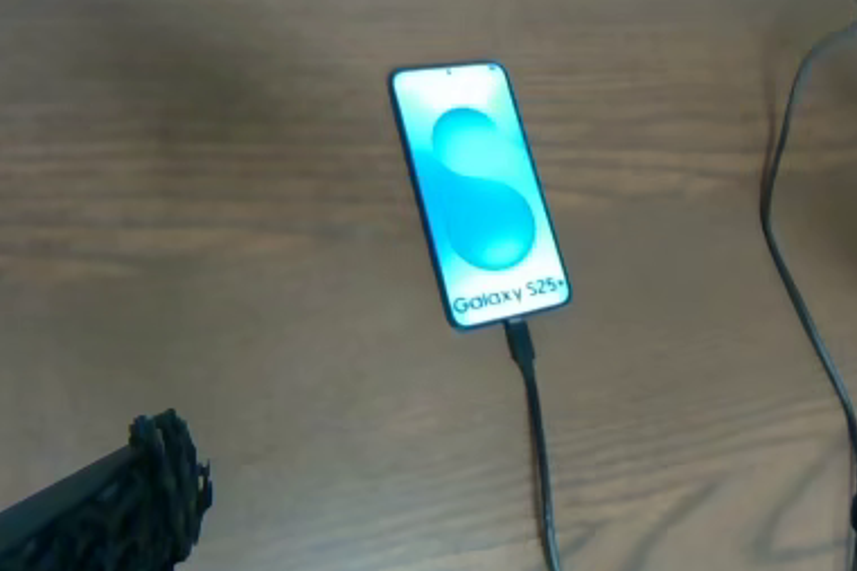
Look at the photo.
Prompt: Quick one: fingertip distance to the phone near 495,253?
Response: 32.2 centimetres.

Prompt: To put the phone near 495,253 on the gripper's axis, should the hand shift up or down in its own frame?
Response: Down.

